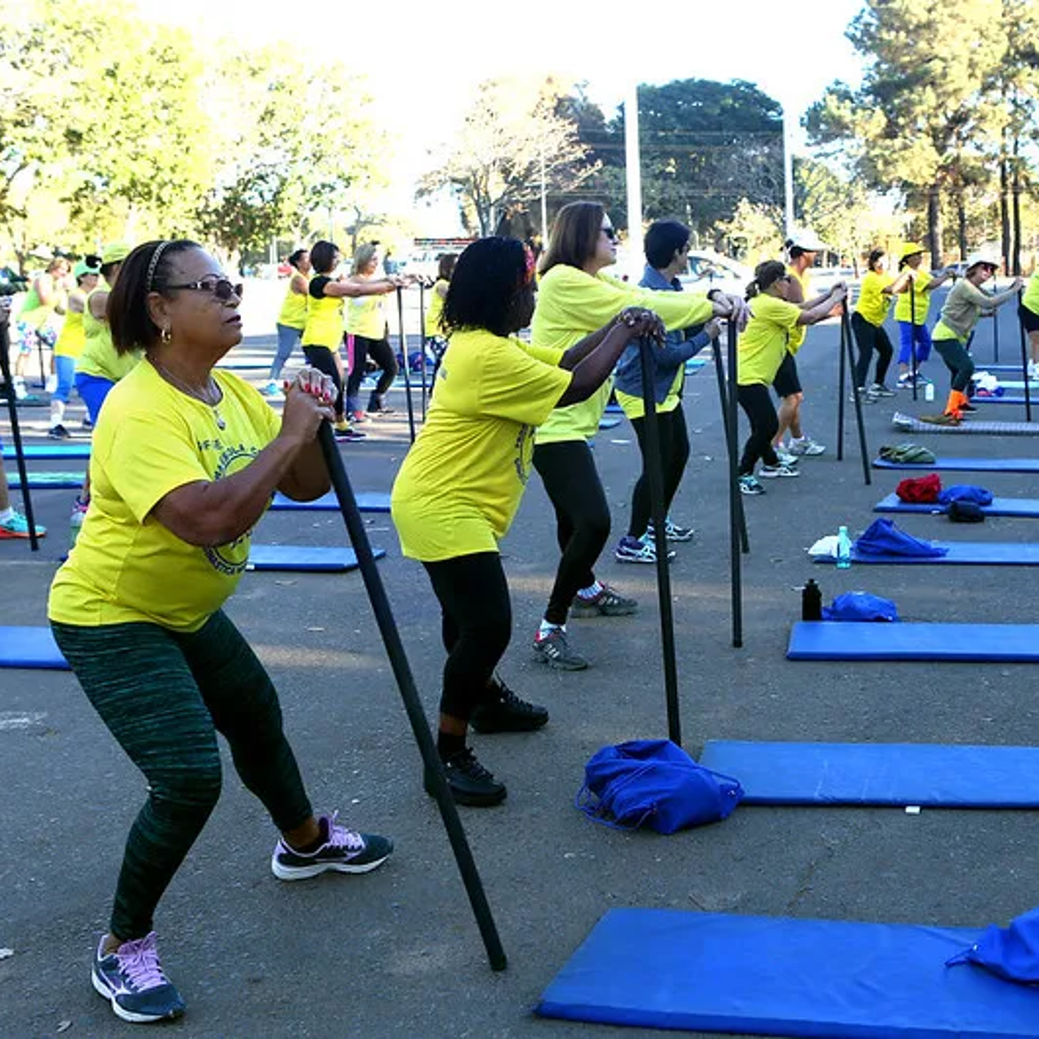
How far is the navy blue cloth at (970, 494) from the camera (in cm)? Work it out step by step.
Edges: (939, 494), (994, 496)
Real span ≈ 38.5 cm
Span in the image = √((994 − 939)² + (496 − 494)²) = 55 px
Focal length ≈ 1480 px
Distance = focal length × real span ÷ span in the image = 1480 × 38.5 ÷ 55 = 1036.0 cm
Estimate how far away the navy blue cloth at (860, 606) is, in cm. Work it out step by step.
Edges: (823, 608), (897, 609)
Real span ≈ 36.5 cm
Span in the image = √((897 − 823)² + (609 − 608)²) = 74 px
Distance = focal length × real span ÷ span in the image = 1480 × 36.5 ÷ 74 = 730.0 cm
